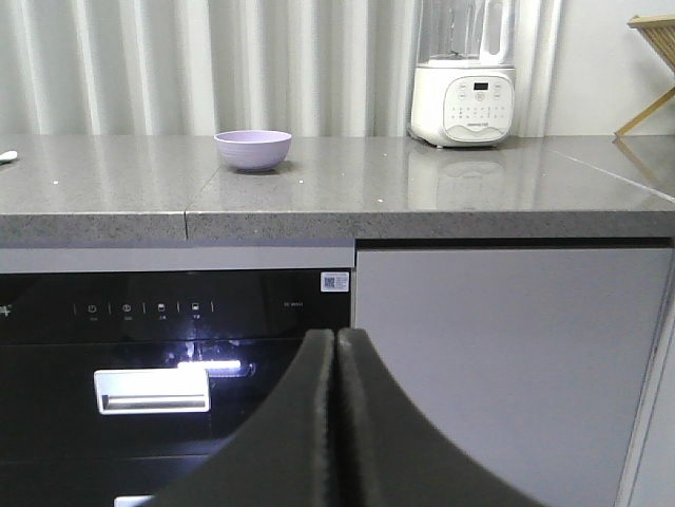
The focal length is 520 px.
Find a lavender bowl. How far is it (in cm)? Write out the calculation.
Position in the image: (251, 150)
Opposite edges: (218, 149), (288, 149)
Span in pixels = 288 - 218 = 70 px
Real span ≈ 11.6 cm
Depth = focal length × real span / span in pixels = 520 × 11.6 / 70 = 86.2 cm
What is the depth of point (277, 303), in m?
0.75
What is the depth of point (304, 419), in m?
0.08
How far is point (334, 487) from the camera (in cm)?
9.7
